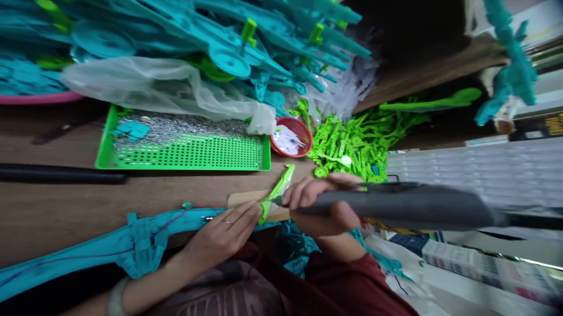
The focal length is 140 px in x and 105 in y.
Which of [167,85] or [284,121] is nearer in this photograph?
[167,85]

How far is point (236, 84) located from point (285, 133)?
0.591 ft

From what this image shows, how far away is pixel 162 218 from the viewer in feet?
0.660

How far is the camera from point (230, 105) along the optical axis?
216mm

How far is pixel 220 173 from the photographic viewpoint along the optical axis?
0.273 metres

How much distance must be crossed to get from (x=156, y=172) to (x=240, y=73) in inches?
8.89

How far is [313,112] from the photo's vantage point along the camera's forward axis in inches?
18.58

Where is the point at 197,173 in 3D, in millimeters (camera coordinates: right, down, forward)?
(-142, 34, 251)

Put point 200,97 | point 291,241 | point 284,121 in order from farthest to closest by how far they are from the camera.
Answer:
point 291,241
point 284,121
point 200,97

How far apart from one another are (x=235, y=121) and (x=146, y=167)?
0.184 m

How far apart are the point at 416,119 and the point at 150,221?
852mm

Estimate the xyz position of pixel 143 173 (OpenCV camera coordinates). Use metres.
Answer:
(-0.202, 0.029, 0.212)

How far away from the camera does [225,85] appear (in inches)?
9.87

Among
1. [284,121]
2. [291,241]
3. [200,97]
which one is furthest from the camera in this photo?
[291,241]

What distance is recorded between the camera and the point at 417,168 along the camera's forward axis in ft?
1.962

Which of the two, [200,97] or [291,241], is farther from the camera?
[291,241]

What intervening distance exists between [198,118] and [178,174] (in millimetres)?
134

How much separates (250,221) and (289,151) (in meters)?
0.231

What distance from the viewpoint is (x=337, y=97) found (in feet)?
1.602

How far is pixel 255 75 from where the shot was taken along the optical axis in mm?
215

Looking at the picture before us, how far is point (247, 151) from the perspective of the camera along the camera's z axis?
0.310 meters

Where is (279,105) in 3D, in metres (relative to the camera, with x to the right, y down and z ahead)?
(0.010, -0.176, 0.338)
